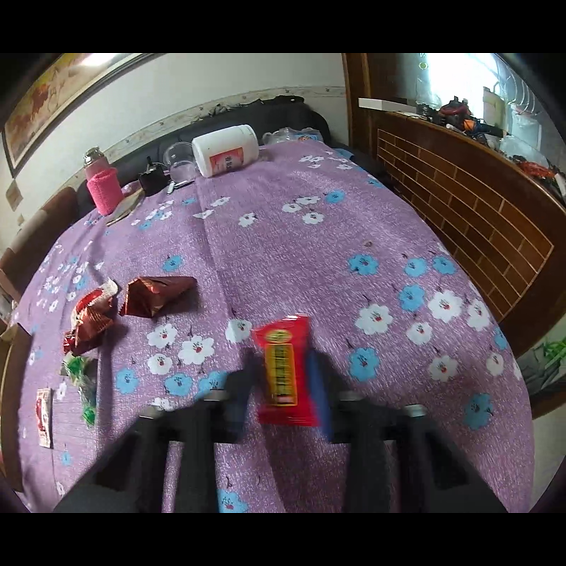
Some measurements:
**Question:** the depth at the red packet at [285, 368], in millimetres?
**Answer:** 113mm.

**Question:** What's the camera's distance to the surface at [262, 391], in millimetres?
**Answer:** 108mm.

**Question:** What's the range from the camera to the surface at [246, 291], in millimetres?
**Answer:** 163mm.

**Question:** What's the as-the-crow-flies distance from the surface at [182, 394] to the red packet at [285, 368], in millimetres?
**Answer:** 70mm.

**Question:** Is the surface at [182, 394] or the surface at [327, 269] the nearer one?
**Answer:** The surface at [182, 394].

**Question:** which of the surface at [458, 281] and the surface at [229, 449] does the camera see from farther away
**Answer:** The surface at [458, 281].

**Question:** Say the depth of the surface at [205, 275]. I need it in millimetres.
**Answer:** 181mm.

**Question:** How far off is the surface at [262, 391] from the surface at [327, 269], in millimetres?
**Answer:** 102mm.

